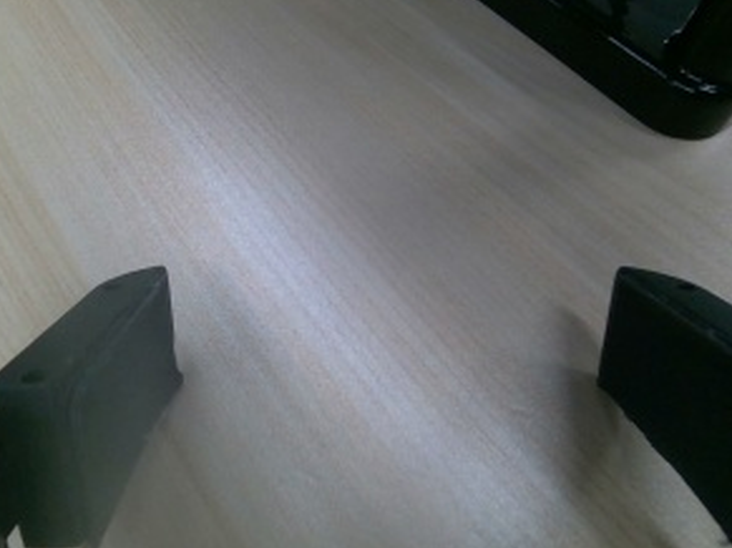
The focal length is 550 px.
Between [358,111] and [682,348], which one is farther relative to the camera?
[358,111]

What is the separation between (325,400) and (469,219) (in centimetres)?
5.0

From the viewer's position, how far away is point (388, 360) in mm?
104

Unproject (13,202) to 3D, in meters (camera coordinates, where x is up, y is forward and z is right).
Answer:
(0.016, 0.119, -0.079)

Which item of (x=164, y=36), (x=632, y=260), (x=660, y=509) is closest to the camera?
(x=660, y=509)

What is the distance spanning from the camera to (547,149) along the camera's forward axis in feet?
0.42

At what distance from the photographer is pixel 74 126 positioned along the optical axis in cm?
12.9

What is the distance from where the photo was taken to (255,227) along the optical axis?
0.12 metres

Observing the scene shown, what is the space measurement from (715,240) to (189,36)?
0.451ft

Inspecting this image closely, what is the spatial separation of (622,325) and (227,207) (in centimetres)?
8.1

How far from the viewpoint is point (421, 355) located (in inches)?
4.13

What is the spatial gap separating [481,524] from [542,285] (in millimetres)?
47

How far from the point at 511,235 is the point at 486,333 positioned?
0.93 inches

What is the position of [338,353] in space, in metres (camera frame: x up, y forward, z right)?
(-0.015, 0.105, -0.005)

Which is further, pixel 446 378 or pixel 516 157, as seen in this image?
pixel 516 157

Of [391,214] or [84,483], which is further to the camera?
[391,214]

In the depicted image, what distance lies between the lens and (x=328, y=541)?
9.0 centimetres

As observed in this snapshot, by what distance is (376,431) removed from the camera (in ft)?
0.32

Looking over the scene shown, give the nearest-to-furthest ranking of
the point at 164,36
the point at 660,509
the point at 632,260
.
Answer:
1. the point at 660,509
2. the point at 632,260
3. the point at 164,36

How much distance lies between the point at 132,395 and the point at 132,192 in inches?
2.50

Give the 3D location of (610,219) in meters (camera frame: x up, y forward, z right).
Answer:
(0.012, 0.120, 0.053)

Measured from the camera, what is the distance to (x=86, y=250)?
11.4 centimetres

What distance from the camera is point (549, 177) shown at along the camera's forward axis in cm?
12.5
